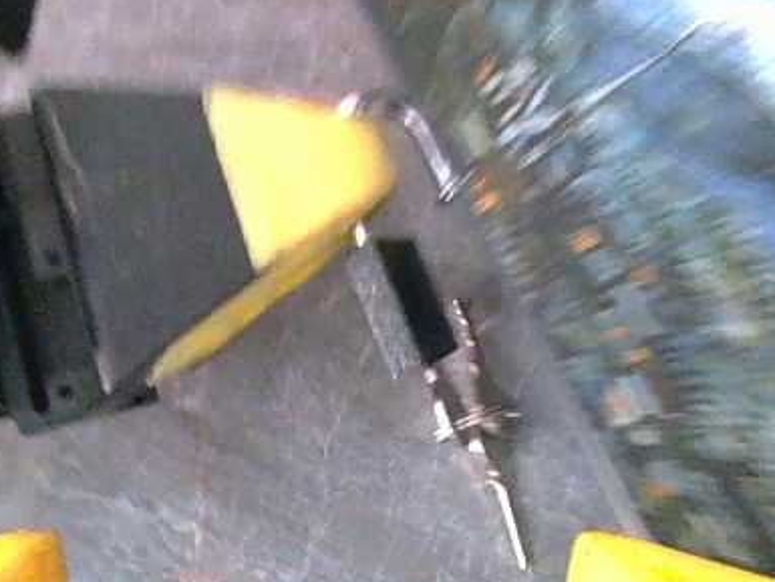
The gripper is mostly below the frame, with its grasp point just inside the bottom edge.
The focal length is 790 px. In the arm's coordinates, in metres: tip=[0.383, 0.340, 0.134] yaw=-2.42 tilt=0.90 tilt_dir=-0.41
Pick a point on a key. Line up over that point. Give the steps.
Key: at (508, 520)
Spot straight below the gripper: (538, 558)
Offset right in the image ≈ -0.007 m
Offset up in the image ≈ 0.009 m
Image right, in the arm's axes = (cos(yaw), sin(yaw)) = (cos(-2.42), sin(-2.42)) = (-0.751, -0.661)
Image up, in the arm's axes = (-sin(yaw), cos(yaw)) = (0.661, -0.751)
Move = offset right * image right + offset up * image up = -0.007 * (-0.751, -0.661) + 0.009 * (0.661, -0.751) = (0.011, -0.002) m
Target = tip + move = (0.383, 0.340) + (0.011, -0.002) = (0.394, 0.338) m
Distance to move = sqrt(0.011^2 + (-0.002)^2) = 0.011 m
Lined up to begin with (within 0.02 m)? 0.011 < 0.02, so yes
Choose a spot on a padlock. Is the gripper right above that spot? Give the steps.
Padlock: at (409, 299)
Spot straight below the gripper: (538, 558)
Offset right in the image ≈ -0.012 m
Offset up in the image ≈ 0.053 m
Image right, in the arm's axes = (cos(yaw), sin(yaw)) = (cos(-2.42), sin(-2.42)) = (-0.751, -0.661)
Image up, in the arm's axes = (-sin(yaw), cos(yaw)) = (0.661, -0.751)
Move = offset right * image right + offset up * image up = -0.012 * (-0.751, -0.661) + 0.053 * (0.661, -0.751) = (0.044, -0.032) m
Target = tip + move = (0.383, 0.340) + (0.044, -0.032) = (0.427, 0.308) m
Distance to move = sqrt(0.044^2 + (-0.032)^2) = 0.054 m
Lined up (within 0.02 m)? 0.054 >= 0.02, so no
